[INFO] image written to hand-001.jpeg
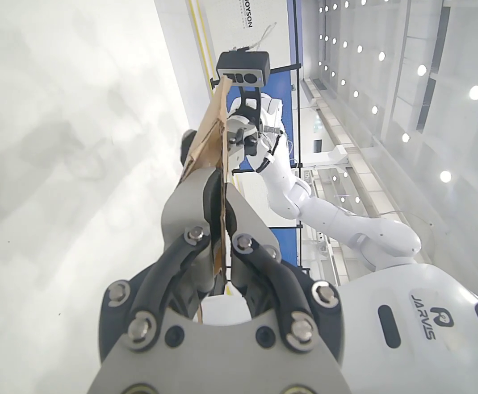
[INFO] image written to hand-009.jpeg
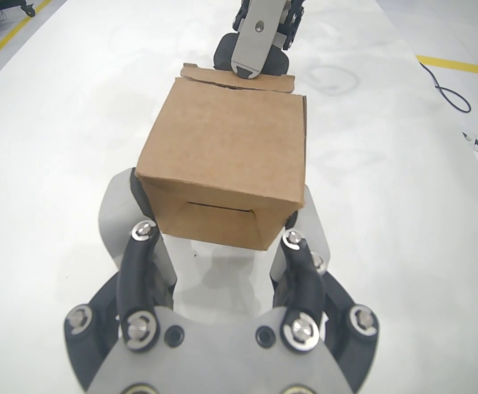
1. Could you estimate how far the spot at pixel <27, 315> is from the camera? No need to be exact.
13 cm.
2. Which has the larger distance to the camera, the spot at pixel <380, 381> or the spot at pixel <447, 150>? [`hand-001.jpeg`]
The spot at pixel <447, 150>.
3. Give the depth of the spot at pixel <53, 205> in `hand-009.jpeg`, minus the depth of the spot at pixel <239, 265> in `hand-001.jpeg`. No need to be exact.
8 cm.
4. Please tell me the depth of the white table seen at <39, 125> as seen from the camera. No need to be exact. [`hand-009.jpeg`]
20 cm.
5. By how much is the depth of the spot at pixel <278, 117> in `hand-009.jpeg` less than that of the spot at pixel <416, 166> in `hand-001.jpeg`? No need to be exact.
440 cm.
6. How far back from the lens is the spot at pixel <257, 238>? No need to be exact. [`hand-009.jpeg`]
14 cm.
